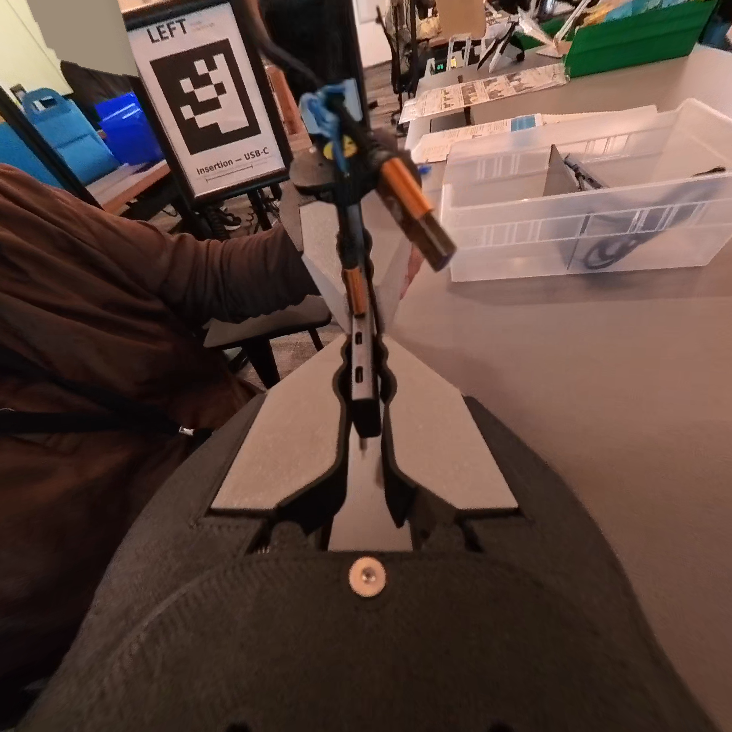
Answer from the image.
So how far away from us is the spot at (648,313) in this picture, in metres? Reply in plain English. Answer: 0.310 m from the camera.
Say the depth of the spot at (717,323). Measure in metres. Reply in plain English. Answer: I'd say 0.286 m.
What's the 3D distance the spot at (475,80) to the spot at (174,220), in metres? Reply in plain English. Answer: It's about 1.953 m.
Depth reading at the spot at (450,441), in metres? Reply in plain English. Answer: Estimated at 0.080 m.
